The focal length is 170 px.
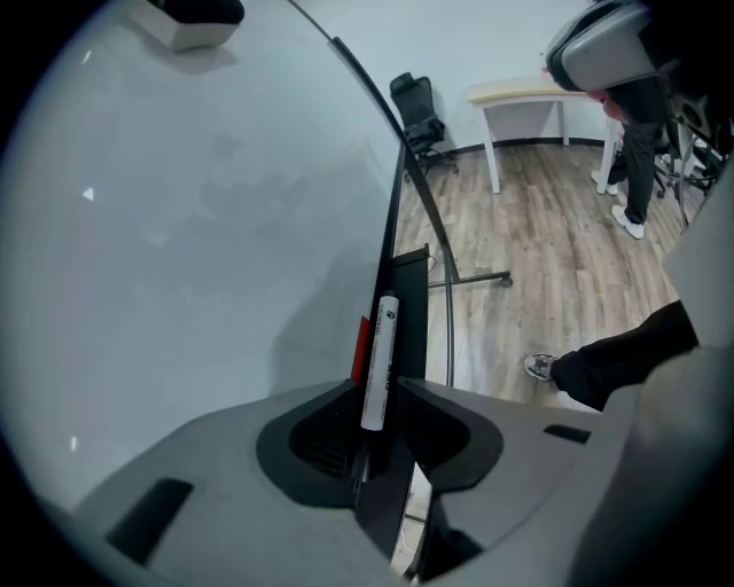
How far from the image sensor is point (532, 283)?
0.766 meters

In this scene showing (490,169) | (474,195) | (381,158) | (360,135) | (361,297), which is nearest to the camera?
(361,297)

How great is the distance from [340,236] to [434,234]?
1333 millimetres

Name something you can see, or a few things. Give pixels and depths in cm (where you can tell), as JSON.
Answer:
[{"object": "black tray", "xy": [412, 302], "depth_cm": 14.7}, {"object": "white table", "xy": [522, 98]}, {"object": "white whiteboard marker", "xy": [379, 359], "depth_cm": 13.0}]

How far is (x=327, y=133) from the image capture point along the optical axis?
0.128 m

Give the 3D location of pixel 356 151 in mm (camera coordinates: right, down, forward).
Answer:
(-18, -165, 170)

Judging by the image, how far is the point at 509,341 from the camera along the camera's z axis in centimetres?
72.0

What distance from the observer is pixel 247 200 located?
7.0cm

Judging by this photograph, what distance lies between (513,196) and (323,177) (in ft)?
5.447

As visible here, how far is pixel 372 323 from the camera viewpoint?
145mm

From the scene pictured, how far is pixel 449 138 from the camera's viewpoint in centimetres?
157.9

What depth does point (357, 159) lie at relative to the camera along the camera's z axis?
169 mm

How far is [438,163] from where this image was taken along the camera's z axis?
1.789 meters

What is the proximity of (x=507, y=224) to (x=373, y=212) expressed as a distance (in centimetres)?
132.8

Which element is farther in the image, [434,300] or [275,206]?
[434,300]

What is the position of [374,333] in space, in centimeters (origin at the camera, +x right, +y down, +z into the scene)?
(0.3, 3.4, 14.4)

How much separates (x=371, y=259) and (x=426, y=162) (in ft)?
7.802

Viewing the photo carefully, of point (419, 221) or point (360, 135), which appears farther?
point (419, 221)
